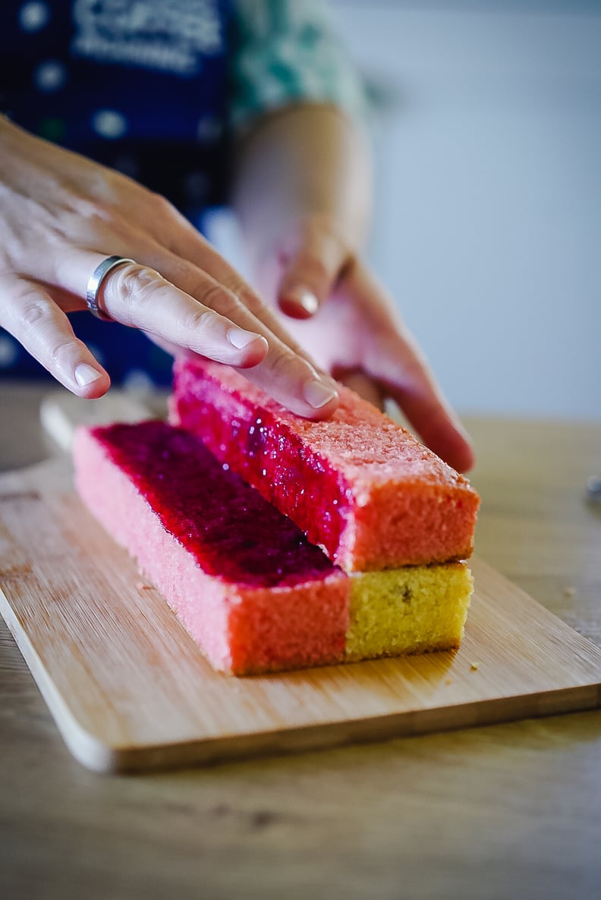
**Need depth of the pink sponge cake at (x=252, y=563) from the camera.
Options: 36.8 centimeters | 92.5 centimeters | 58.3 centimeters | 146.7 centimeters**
36.8 centimeters

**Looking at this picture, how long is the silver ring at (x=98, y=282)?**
1.9 centimeters.

